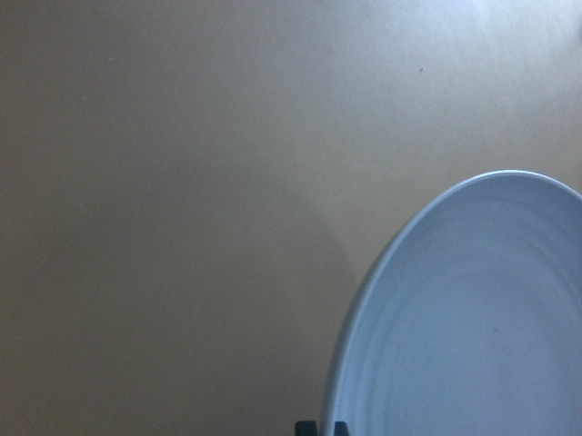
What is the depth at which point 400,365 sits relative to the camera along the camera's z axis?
0.628 ft

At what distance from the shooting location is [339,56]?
1.036 feet

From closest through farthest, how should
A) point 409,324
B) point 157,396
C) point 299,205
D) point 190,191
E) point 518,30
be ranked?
point 409,324 → point 157,396 → point 190,191 → point 299,205 → point 518,30

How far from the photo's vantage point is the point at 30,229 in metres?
0.194

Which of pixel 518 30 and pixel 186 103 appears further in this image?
pixel 518 30

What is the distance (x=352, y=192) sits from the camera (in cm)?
30.9

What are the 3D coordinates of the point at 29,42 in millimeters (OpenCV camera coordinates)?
(-126, -86, 202)

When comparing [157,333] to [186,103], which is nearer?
[157,333]

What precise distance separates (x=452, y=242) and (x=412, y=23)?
0.250 m

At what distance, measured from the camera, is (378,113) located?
0.333 meters

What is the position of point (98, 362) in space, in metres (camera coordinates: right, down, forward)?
(-0.093, 0.069, 0.204)

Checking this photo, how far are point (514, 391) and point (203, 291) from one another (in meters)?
0.172

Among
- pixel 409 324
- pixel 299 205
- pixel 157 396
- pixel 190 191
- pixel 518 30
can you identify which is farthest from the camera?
pixel 518 30

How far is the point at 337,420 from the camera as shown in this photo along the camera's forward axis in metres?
0.162

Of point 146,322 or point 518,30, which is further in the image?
point 518,30

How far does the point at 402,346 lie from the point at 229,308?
101 mm

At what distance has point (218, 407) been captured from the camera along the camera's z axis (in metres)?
0.235

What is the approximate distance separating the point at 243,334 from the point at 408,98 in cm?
23.8

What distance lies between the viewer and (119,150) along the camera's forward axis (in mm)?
220

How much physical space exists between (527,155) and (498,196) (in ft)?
0.982

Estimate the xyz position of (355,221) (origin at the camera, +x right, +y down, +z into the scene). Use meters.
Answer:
(0.046, 0.001, 0.307)

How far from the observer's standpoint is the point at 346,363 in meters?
0.172

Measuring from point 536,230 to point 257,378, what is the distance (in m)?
0.174
